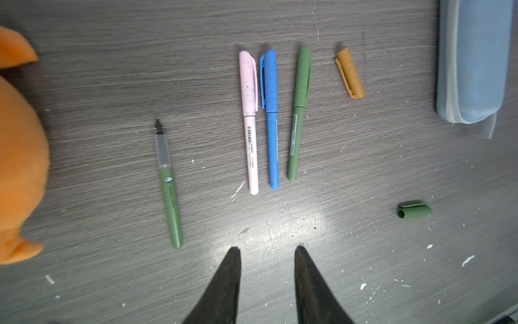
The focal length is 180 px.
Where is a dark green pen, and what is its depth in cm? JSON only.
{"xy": [160, 139], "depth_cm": 17.1}
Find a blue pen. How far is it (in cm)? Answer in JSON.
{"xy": [268, 58], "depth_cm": 18.4}
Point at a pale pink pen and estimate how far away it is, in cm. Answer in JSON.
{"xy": [247, 62], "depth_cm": 17.7}
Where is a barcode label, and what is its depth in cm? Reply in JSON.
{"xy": [294, 123], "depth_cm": 20.2}
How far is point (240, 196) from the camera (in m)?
0.21
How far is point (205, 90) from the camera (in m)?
0.18
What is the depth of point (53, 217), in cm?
16.2
